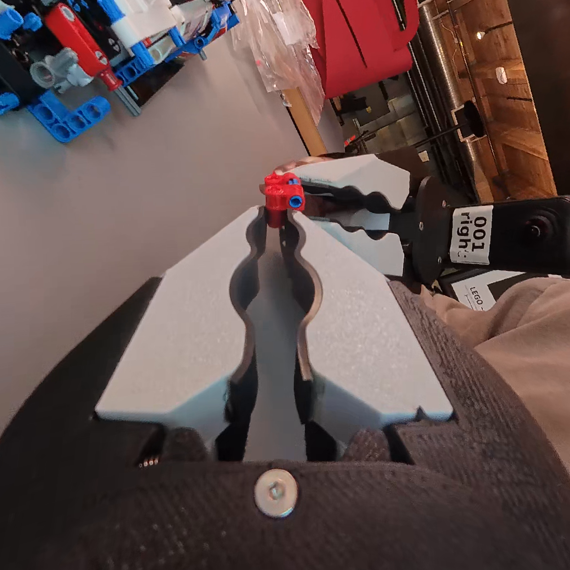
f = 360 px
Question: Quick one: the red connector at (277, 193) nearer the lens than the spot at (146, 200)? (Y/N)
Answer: Y

